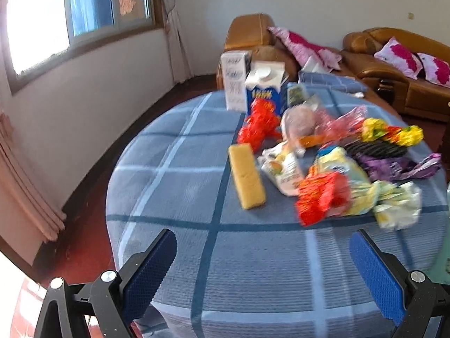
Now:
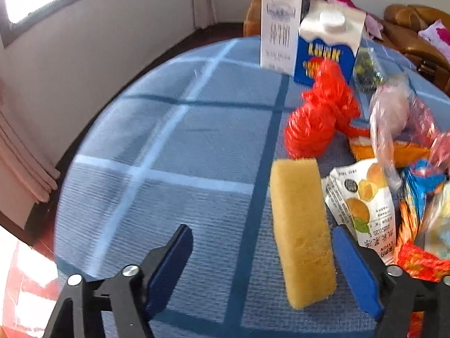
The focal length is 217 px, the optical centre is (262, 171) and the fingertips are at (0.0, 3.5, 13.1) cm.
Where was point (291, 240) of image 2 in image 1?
[239, 176]
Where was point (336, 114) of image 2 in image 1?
[263, 126]
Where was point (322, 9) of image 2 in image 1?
[257, 67]
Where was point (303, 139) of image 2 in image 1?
[246, 140]
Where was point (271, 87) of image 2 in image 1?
[234, 121]
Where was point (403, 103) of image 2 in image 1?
[308, 113]
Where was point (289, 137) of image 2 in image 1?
[238, 141]
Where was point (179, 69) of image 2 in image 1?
[175, 116]
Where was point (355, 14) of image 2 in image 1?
[279, 65]
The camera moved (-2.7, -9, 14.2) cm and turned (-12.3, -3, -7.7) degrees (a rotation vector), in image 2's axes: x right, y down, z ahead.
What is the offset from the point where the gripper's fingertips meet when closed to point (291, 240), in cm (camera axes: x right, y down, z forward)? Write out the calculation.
Match in image 1: (239, 176)
Lens distortion: small
Without the rotation = (239, 176) rotated by (12.3, 3, 7.7) degrees = (253, 127)
Shift in y = 127 - 240 = -113 px
Pixels from centre = 127 - 171 = -44 px
Depth = (focal length · move down - pixels from centre · move ahead) / shift = (217 · (-9) - (-44) · 14.2) / (-113) = (-1953 - (-624.8)) / (-113) = -1328.2 / (-113) = 11.8 cm
Right of the camera ≈ 1.6 cm
Down from the camera ≈ 3.9 cm
From the fingertips = (right, down, depth) - fingertips = (1.6, 3.9, 11.8) - (0.0, 3.5, 13.1) = (1.6, 0.4, -1.3) cm
Between the fingers? yes
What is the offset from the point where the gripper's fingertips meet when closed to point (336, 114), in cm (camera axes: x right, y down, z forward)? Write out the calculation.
Match in image 1: (263, 126)
Lens distortion: too large to triangulate
Depth by eye ≈ 16.6 cm
Right of the camera ≈ 6.1 cm
Down from the camera ≈ -4.7 cm
From the fingertips = (right, down, depth) - fingertips = (6.1, -4.7, 16.6) - (0.0, 3.5, 13.1) = (6.1, -8.2, 3.5) cm
Between the fingers? no
